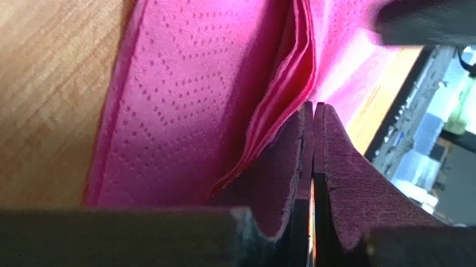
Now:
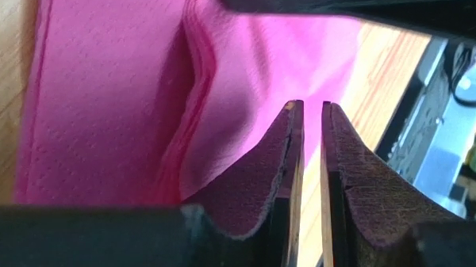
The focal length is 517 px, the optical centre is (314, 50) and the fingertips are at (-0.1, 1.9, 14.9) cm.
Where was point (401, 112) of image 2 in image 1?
[413, 74]
